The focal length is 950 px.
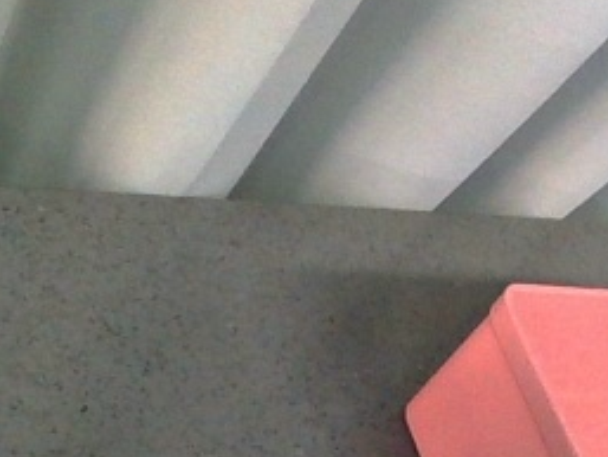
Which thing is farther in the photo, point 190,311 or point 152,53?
point 190,311

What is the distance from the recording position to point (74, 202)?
50.4 cm

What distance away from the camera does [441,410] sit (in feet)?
1.54

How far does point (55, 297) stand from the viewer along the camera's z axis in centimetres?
45.5

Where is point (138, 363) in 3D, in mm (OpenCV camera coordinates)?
(-80, 65, 454)

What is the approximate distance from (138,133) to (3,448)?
0.17 meters

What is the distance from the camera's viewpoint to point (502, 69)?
54.9 cm

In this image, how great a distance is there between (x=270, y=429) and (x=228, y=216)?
0.14 metres

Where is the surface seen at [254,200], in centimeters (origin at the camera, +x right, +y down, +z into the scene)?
(-3.0, -1.6, 58.5)

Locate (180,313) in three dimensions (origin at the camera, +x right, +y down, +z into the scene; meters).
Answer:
(-0.063, 0.045, 0.489)

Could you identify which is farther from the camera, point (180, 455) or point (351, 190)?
point (351, 190)

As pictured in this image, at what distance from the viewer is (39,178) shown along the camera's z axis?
510mm

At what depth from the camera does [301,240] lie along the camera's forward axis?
0.58 meters

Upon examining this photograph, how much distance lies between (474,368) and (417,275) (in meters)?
0.18

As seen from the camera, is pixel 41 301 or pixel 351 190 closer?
pixel 41 301

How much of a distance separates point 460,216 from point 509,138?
0.08 metres

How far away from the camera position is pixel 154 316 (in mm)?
480

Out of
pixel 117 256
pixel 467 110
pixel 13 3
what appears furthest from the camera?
pixel 467 110

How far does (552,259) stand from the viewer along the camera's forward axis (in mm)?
718

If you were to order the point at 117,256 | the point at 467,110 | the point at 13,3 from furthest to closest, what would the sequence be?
the point at 467,110 > the point at 117,256 > the point at 13,3

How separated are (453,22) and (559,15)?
61mm

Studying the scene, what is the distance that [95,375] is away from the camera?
437mm

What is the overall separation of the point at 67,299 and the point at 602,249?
0.47m
